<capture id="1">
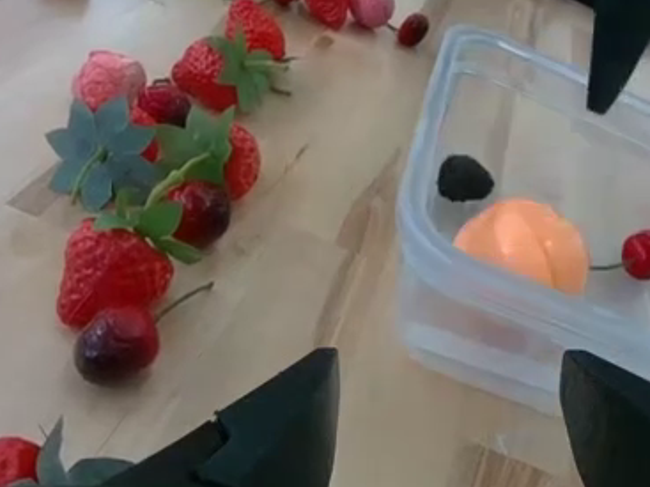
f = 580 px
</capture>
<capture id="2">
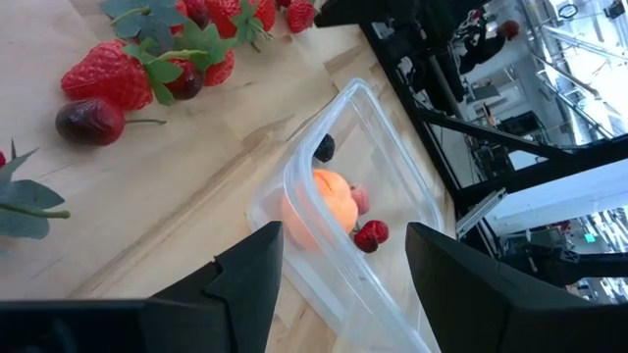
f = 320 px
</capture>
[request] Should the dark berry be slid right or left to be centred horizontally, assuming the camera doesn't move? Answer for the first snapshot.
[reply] left
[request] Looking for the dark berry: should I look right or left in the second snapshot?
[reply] left
